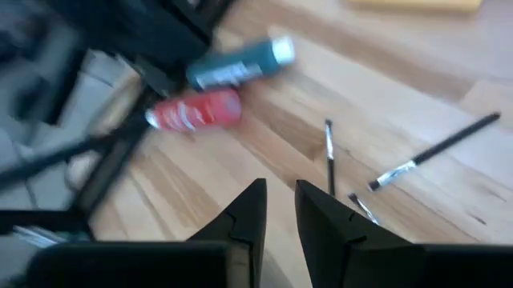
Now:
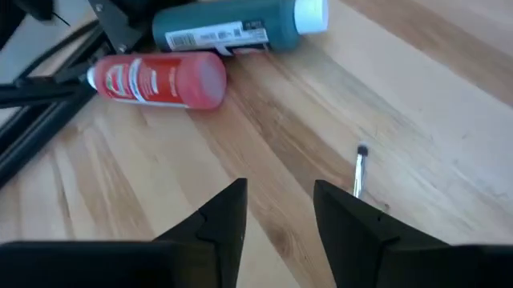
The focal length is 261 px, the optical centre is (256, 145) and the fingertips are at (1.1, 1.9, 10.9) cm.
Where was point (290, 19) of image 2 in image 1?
[272, 58]
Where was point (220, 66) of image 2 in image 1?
[236, 93]
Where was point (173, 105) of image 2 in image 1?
[212, 125]
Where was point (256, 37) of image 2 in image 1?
[254, 71]
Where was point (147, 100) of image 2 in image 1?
[195, 127]
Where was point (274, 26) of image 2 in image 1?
[263, 63]
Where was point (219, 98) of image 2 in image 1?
[240, 113]
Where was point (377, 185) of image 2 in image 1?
[340, 140]
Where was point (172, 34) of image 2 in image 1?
[201, 78]
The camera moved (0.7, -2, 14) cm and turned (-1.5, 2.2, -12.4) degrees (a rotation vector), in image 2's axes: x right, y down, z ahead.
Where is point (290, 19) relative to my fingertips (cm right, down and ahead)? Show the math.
Same point in image 1: (272, 58)
Lens distortion: small
With the camera's turn undone = (272, 58) rotated by (1.5, -2.2, 12.4) degrees = (281, 55)
Disparity in y = 55 - 19 = 36 px
Pixels from centre = 55 - 145 = -90 px
Depth = (focal length * move down - pixels from centre * move ahead) / disparity = (261 * (-2) - (-90) * 14) / 36 = (-522 - (-1260)) / 36 = 738 / 36 = 20.5 cm
Right of the camera = (x - centre x) * depth / focal length = (290 - 256) * 20.5 / 261 = 2.7 cm
Down from the camera = (y - centre y) * depth / focal length = (19 - 145) * 20.5 / 261 = -9.9 cm
Offset = (right, down, depth) - fingertips = (2.7, -9.9, 20.5) - (1.1, 1.9, 10.9) = (1.6, -11.8, 9.6) cm
If I closed now, would that point be between the fingertips? no
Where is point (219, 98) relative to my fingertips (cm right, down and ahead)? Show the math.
Same point in image 1: (240, 113)
Lens distortion: small
With the camera's turn undone = (240, 113) rotated by (1.5, -2.2, 12.4) degrees = (238, 102)
Disparity in x = 238 - 219 = 19 px
Pixels from centre = 238 - 256 = -18 px
Depth = (focal length * move right - pixels from centre * move ahead) / disparity = (261 * 0.7 - (-18) * 14) / 19 = (182.7 - (-252)) / 19 = 434.7 / 19 = 22.9 cm
Right of the camera = (x - centre x) * depth / focal length = (219 - 256) * 22.9 / 261 = -3.2 cm
Down from the camera = (y - centre y) * depth / focal length = (98 - 145) * 22.9 / 261 = -4.1 cm
Offset = (right, down, depth) - fingertips = (-3.2, -4.1, 22.9) - (1.1, 1.9, 10.9) = (-4.3, -6.0, 12.0) cm
If I closed now, would that point be between the fingertips? no
